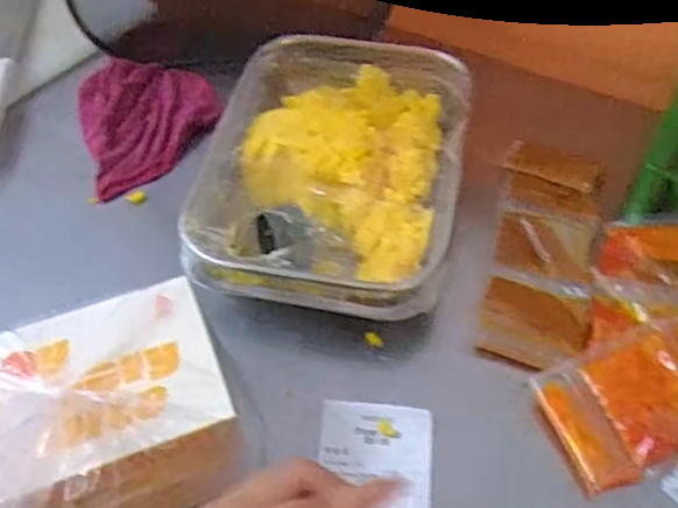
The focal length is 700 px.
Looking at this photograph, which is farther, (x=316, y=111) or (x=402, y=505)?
(x=316, y=111)

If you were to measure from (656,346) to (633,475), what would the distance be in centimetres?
9.7

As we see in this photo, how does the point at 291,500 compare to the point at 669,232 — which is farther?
the point at 669,232

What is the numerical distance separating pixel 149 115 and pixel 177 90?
0.042m

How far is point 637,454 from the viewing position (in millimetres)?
484

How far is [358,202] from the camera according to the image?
0.594m

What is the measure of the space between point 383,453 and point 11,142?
0.465 m

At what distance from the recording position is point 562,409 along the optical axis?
49.3 centimetres

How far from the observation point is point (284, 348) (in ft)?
1.785

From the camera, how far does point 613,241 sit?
1.909 feet

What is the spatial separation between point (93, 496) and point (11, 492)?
0.044 m

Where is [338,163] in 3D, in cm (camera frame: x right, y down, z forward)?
(0.0, -7.6, 59.5)

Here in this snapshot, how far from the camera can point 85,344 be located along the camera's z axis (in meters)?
0.428

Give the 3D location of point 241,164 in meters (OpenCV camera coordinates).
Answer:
(-0.086, -0.079, 0.619)

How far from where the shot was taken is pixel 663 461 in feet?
1.604

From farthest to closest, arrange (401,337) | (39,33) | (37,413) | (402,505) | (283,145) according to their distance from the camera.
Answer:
(39,33) → (283,145) → (401,337) → (402,505) → (37,413)

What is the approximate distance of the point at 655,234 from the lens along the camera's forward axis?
0.577 meters

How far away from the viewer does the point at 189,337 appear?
43.1 centimetres

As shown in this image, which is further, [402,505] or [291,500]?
[402,505]

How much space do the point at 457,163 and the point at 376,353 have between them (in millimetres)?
167

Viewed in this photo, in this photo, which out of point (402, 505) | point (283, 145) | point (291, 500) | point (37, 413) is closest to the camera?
point (291, 500)

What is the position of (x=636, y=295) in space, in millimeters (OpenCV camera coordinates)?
(233, 32, 549)

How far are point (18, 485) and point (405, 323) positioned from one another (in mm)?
297
